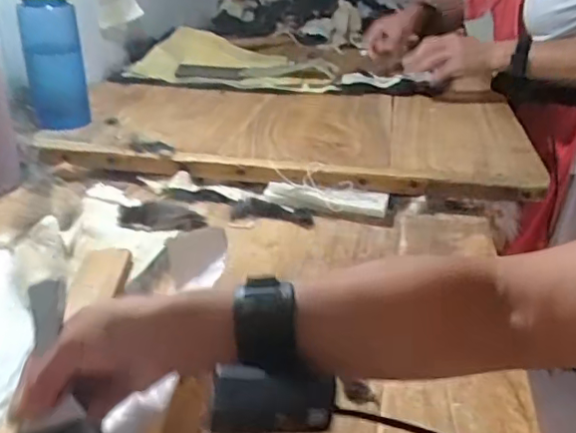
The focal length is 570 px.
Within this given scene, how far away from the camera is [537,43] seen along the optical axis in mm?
922

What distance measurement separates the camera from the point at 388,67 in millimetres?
1199

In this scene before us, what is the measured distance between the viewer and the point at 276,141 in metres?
0.817

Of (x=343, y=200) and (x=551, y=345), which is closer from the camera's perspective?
(x=551, y=345)

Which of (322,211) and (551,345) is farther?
(322,211)

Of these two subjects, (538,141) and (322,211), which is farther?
(538,141)

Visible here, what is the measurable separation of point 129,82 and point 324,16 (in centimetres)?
68.1

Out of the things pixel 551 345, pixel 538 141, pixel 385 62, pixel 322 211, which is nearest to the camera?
pixel 551 345

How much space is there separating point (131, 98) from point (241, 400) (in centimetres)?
80.2

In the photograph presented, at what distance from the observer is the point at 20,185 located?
745 mm

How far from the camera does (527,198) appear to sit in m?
0.683

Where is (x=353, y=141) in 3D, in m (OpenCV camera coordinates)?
(0.092, -0.106, 0.811)

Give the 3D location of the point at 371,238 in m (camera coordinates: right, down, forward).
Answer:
(0.094, 0.025, 0.647)

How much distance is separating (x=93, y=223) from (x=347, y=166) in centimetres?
31.4

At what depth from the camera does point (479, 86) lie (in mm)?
1005

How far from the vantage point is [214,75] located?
3.617ft

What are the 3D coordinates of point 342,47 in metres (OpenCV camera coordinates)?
(0.127, -0.397, 1.345)

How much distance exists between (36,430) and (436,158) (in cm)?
56.9

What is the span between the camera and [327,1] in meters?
1.553

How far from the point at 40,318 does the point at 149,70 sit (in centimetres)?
82.7

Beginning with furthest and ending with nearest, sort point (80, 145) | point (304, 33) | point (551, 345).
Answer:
point (304, 33) > point (80, 145) > point (551, 345)

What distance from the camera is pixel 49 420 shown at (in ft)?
1.128

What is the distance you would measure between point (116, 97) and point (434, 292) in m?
0.819
